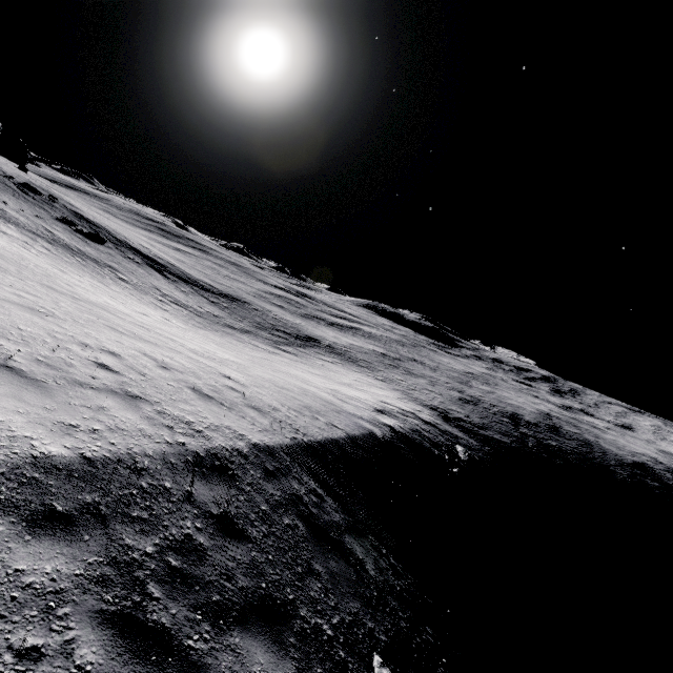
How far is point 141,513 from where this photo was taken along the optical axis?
165 inches

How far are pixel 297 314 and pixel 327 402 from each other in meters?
51.4

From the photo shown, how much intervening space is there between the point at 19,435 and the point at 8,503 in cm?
91

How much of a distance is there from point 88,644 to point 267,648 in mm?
2229

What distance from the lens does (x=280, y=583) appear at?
16.9 ft

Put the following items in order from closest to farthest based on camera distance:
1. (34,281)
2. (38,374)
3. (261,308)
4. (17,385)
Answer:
1. (17,385)
2. (38,374)
3. (34,281)
4. (261,308)

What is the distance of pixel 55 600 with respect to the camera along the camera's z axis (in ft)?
9.53

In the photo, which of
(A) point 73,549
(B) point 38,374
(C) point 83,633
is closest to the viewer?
(C) point 83,633

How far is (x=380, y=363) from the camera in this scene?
169 ft

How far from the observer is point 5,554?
2885mm

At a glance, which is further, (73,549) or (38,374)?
(38,374)

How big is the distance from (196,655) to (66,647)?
1294mm

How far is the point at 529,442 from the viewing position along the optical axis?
140 ft

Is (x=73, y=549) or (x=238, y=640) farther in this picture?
(x=238, y=640)

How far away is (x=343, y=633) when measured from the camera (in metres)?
5.43

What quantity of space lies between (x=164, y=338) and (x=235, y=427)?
7.56 metres

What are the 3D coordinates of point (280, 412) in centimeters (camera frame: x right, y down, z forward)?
(-185, 250, 1105)

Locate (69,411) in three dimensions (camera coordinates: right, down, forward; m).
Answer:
(-3.79, 1.07, 4.78)

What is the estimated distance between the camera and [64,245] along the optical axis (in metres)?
27.7

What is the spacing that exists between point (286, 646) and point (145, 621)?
6.83 feet

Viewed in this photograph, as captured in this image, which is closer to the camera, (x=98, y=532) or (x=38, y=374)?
(x=98, y=532)

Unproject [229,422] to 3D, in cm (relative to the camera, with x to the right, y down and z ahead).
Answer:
(-250, 201, 789)

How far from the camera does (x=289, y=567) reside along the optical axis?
5.57 metres
